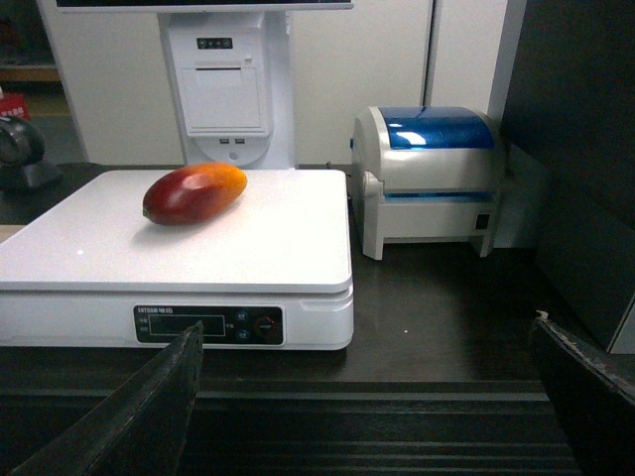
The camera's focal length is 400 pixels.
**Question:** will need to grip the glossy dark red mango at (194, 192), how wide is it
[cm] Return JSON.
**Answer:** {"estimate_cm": 6.0}

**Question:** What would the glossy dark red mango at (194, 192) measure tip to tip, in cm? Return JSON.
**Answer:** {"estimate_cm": 11.4}

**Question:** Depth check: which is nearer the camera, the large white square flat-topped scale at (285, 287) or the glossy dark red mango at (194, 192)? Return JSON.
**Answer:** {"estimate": "large white square flat-topped scale"}

